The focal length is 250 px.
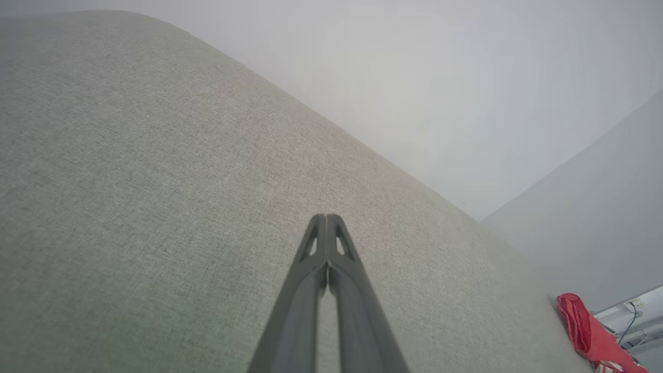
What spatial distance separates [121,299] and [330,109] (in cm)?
58.7

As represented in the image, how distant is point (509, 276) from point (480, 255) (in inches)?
2.96

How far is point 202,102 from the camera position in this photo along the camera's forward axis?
285 mm

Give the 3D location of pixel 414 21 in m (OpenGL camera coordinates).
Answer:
(0.180, 0.325, -0.527)

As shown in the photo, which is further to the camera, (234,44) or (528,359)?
(234,44)

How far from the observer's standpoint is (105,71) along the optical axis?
0.800 ft

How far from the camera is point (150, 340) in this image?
133mm

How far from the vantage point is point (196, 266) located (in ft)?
0.544

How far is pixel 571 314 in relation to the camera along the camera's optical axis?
43.2cm

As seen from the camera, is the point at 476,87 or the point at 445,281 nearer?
the point at 445,281

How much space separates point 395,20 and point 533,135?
46.9 cm

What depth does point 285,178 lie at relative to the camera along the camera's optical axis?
0.264 m

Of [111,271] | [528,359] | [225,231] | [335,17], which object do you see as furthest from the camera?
[335,17]

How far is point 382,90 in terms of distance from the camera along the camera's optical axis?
2.037 ft

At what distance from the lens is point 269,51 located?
23.41 inches

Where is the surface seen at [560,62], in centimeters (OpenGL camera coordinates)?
(51.8, 25.4, -54.3)

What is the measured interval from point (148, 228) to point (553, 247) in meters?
1.063

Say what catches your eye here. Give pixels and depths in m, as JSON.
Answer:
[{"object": "garment", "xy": [591, 334], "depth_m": 0.400}]
